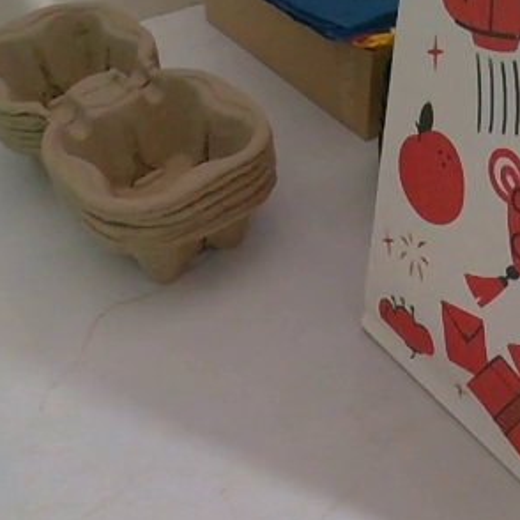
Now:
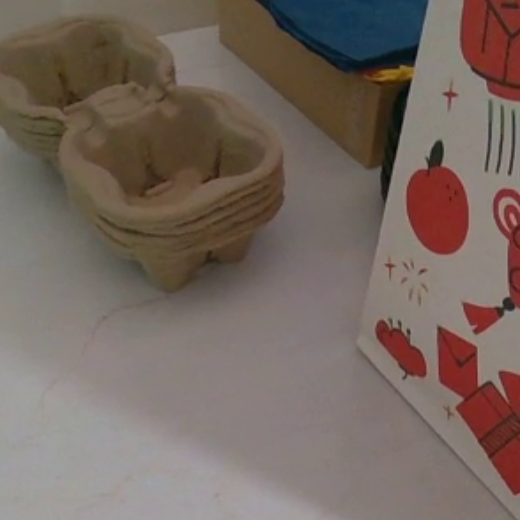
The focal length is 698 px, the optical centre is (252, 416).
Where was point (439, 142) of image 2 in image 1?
[428, 104]
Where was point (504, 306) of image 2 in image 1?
[508, 275]
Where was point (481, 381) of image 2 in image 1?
[491, 355]
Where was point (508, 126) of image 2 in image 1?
[498, 80]
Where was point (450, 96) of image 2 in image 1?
[435, 53]
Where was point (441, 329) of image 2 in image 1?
[445, 304]
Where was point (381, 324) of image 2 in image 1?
[384, 302]
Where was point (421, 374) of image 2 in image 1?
[429, 352]
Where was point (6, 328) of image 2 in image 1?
[2, 332]
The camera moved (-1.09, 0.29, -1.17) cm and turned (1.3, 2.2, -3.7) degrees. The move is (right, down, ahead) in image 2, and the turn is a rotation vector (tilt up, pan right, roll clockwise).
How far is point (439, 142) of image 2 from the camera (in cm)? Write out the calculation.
Same point in image 1: (428, 104)
Lens distortion: small
With the camera's turn undone = (428, 104) rotated by (-1.3, -2.2, 3.7) degrees = (417, 136)
Shift in x = 417 - 439 = -22 px
Pixels from centre = 417 - 252 = 165 px
Depth = (focal length * move right - pixels from centre * move ahead) / shift = (698 * (-1.09) - 165 * (-1.17)) / (-22) = (-760.82 - (-193.05)) / (-22) = -567.77 / (-22) = 25.8 cm
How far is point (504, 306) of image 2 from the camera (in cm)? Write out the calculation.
Same point in image 1: (508, 275)
Lens distortion: small
With the camera's turn undone = (508, 275) rotated by (-1.3, -2.2, 3.7) degrees = (485, 309)
Shift in x = 485 - 504 = -19 px
Pixels from centre = 485 - 252 = 233 px
Depth = (focal length * move right - pixels from centre * move ahead) / shift = (698 * (-1.09) - 233 * (-1.17)) / (-19) = (-760.82 - (-272.61)) / (-19) = -488.21 / (-19) = 25.7 cm
